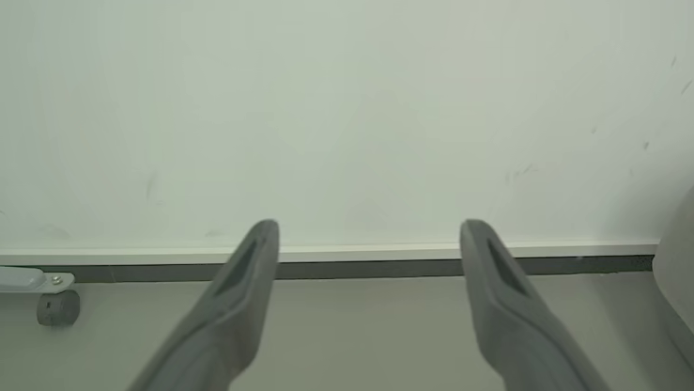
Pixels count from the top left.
The depth of the wall at [328, 49] is 598 mm.
From the viewpoint of this photo, the spot at [667, 298] is 582 mm away.
From where the picture was taken, the spot at [636, 190] is about 699 mm away.
The spot at [290, 174] sits 685 mm from the camera.
In this image, the depth of the spot at [183, 265] is roughly 757 mm.
Along the camera's viewing axis, the spot at [609, 168] is 681 mm out.
For the spot at [52, 66] versus the spot at [357, 245], closer to the camera is the spot at [52, 66].
The spot at [609, 168] lies at a distance from the wall at [328, 49] of about 462 mm.
